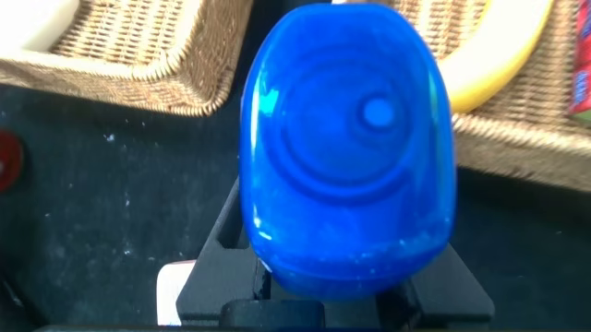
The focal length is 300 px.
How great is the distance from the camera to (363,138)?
6.3 cm

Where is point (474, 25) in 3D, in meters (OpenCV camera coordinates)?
(0.127, -0.101, 0.208)

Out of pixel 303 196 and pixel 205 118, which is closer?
pixel 303 196

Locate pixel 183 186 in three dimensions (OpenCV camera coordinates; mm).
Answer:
(-82, 13, 223)

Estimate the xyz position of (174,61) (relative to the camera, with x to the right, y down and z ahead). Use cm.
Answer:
(-6.6, -6.0, 16.6)

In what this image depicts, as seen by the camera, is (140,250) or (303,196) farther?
(140,250)

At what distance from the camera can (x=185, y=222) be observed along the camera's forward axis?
0.22 metres

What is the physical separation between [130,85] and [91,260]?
0.445 feet

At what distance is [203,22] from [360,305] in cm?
19.8

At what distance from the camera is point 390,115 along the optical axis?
6.3 cm

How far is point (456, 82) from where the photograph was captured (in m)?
0.17

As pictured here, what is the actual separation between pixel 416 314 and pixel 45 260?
0.899 ft

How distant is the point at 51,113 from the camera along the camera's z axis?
0.841 feet

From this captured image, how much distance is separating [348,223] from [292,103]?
0.091 feet

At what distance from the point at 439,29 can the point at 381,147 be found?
19.4 cm

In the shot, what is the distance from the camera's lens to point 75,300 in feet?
0.72

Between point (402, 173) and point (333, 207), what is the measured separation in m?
0.02

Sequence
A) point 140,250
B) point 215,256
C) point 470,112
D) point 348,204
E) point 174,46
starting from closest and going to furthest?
point 348,204
point 215,256
point 174,46
point 470,112
point 140,250

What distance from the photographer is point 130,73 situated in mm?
170

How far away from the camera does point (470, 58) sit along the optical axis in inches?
6.64

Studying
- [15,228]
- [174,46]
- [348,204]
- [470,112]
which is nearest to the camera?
[348,204]

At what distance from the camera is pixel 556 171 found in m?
0.16

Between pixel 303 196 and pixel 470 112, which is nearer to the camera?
pixel 303 196
